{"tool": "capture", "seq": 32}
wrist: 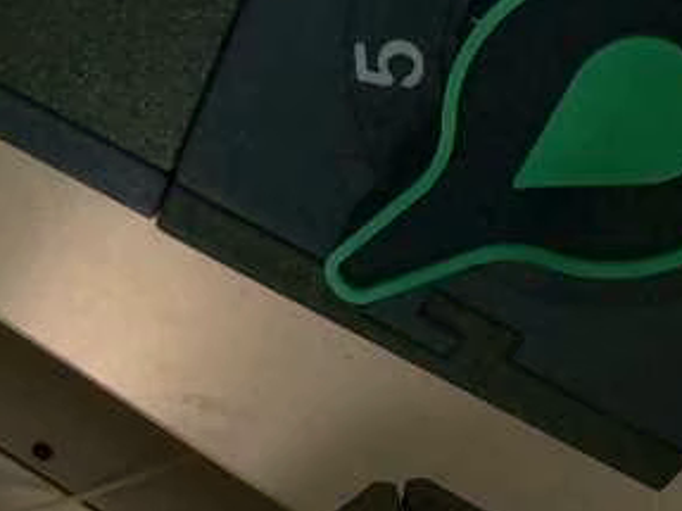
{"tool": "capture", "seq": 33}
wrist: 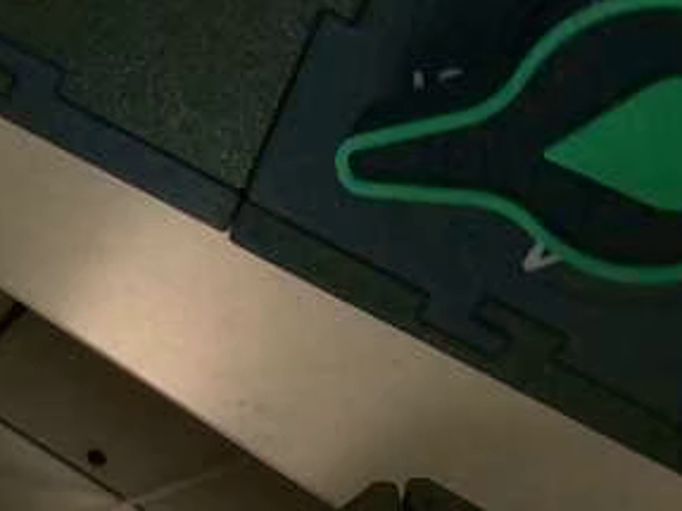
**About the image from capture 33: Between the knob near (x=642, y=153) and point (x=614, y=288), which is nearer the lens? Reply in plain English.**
The nearer one is the knob near (x=642, y=153).

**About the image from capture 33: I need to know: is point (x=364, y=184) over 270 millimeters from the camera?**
no

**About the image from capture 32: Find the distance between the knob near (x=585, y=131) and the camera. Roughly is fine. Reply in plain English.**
Depth: 123 millimeters.

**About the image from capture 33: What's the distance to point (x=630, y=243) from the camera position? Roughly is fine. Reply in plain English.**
144 millimeters.

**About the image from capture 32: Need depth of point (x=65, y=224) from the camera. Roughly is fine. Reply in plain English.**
I'd estimate 283 millimeters.

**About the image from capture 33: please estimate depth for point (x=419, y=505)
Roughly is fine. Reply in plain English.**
Looks like 125 millimeters.

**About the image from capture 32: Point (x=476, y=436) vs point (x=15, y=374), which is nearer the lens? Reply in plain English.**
Point (x=476, y=436) is closer.

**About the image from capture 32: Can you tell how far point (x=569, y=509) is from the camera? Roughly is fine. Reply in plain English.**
Looks like 294 millimeters.

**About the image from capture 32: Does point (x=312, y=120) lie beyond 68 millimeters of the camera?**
yes

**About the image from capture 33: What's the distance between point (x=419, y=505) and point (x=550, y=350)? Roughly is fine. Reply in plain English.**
It comes to 62 millimeters.

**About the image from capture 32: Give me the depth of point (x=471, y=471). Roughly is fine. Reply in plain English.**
It's roughly 294 millimeters from the lens.

